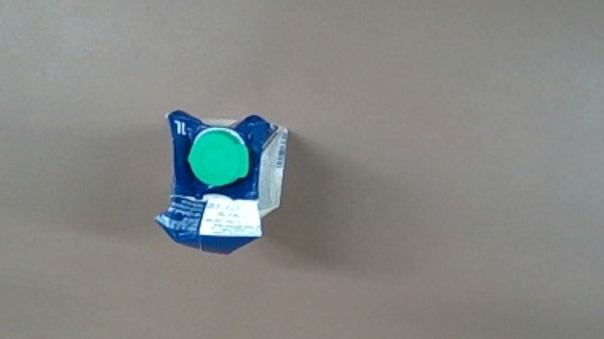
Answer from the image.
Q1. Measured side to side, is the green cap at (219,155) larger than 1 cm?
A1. yes

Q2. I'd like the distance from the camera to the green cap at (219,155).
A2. I'd estimate 346 mm.

